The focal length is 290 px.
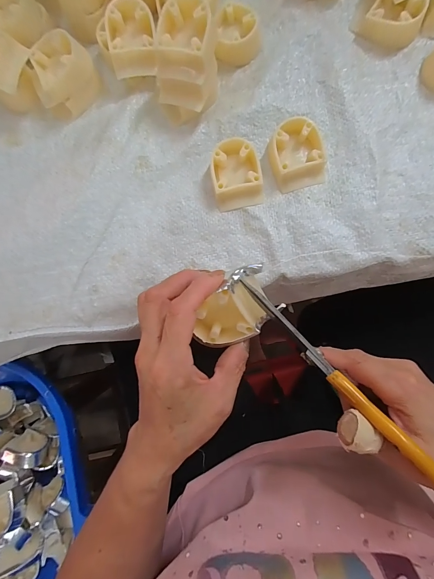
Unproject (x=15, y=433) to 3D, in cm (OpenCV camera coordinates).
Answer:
(-32.8, 23.3, 47.4)

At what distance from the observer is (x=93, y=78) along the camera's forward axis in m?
0.299

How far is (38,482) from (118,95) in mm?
573

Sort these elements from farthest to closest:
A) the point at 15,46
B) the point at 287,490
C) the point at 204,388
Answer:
the point at 15,46 → the point at 287,490 → the point at 204,388

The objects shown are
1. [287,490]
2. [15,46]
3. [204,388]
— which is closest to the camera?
[204,388]

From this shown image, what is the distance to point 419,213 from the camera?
0.273 meters

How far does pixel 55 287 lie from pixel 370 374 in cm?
27.9

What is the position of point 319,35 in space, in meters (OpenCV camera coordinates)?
(0.103, -0.256, 0.293)

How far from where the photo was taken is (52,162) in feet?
0.987

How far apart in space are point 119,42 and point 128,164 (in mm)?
110

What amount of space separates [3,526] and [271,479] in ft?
1.343

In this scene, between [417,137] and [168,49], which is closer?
[168,49]

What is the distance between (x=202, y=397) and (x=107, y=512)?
11.6cm

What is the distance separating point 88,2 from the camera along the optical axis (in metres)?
0.291

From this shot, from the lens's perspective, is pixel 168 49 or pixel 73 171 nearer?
pixel 168 49

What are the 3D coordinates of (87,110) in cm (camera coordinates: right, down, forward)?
(-13.6, -18.8, 30.6)

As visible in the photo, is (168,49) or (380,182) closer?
(168,49)

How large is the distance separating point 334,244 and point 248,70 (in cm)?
20.2

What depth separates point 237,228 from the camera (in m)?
0.283

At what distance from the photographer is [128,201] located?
29.0cm

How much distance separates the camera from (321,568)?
178 millimetres

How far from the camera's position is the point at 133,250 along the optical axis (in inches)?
11.27

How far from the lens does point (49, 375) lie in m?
1.001
